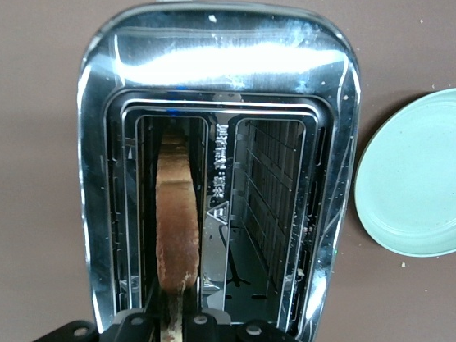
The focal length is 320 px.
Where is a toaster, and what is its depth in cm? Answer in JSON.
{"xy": [256, 81], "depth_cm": 15.8}
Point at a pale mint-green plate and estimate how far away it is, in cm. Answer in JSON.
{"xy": [405, 178], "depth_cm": 37.2}
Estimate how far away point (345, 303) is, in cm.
43.0
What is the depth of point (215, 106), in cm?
16.1
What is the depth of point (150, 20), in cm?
14.9
